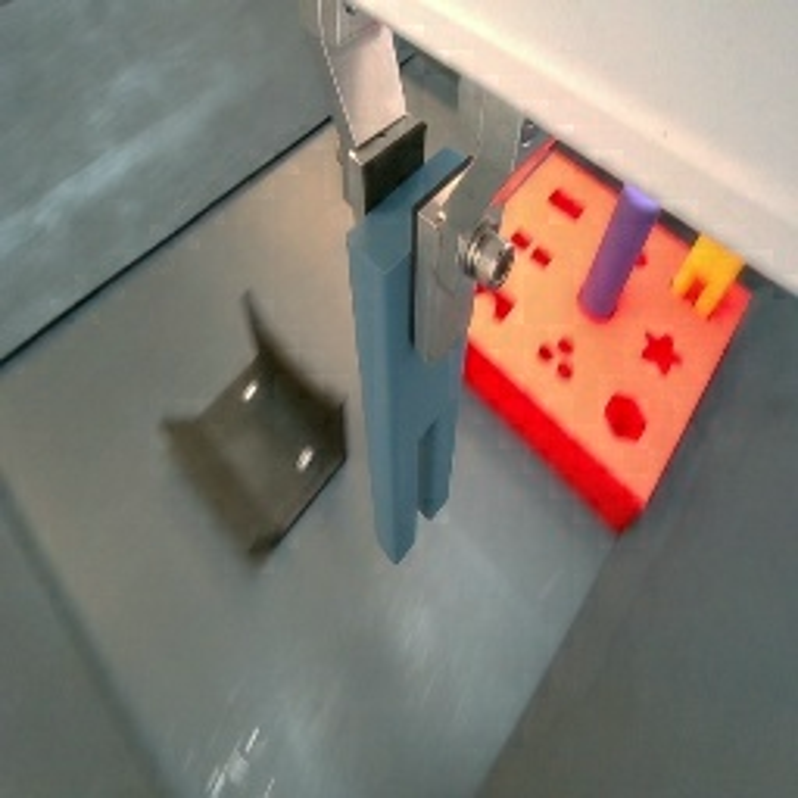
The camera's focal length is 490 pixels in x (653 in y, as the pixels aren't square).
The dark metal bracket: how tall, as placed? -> about 5.1 centimetres
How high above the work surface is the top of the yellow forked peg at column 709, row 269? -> about 9.6 centimetres
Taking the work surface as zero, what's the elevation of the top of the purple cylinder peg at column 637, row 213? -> about 14.9 centimetres
